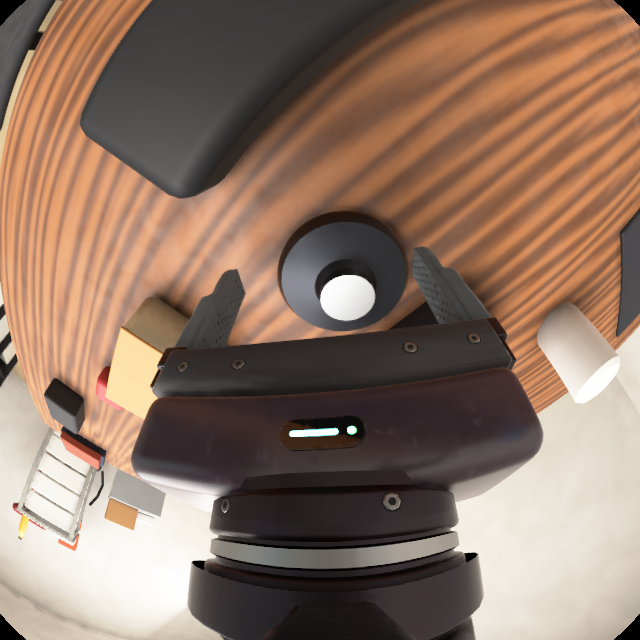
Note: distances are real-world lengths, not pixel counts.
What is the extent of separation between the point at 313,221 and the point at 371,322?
9.3 centimetres

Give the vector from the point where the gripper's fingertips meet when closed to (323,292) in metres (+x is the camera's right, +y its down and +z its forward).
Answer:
(-0.001, 0.014, 0.007)

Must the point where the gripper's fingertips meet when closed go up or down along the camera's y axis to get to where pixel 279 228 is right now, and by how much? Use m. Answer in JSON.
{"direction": "up", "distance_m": 0.033}

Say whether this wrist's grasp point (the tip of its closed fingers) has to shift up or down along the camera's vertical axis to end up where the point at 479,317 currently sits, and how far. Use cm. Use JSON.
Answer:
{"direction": "down", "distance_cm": 3.0}

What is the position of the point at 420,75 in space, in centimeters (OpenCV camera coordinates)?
(6.4, -15.4, 10.5)

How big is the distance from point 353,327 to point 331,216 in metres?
0.09

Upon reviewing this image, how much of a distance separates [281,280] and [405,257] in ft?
0.30

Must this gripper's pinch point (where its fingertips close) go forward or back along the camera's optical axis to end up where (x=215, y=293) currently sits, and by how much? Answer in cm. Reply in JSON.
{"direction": "back", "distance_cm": 2.4}

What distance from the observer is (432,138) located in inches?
5.22

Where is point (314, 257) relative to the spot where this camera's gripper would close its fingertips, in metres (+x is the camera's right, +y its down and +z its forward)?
(-0.007, -0.010, 0.010)

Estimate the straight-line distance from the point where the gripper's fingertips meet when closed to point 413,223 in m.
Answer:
0.07

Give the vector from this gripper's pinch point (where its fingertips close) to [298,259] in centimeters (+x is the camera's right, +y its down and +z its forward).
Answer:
(-1.8, -1.0, 1.3)

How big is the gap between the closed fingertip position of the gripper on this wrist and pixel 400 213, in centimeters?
6.9

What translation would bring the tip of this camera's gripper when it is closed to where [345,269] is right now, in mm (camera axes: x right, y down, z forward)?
(13, -1, 5)

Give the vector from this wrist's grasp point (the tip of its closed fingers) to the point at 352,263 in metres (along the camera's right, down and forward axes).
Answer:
(0.018, -0.006, 0.008)

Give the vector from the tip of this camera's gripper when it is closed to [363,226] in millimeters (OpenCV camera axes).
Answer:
(24, -29, 0)

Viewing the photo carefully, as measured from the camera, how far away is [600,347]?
15.3 centimetres

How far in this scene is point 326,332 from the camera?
23.5 cm

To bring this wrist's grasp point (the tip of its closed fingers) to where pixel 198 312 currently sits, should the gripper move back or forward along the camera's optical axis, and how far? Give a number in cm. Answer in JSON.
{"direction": "back", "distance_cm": 3.6}

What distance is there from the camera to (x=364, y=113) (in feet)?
0.41
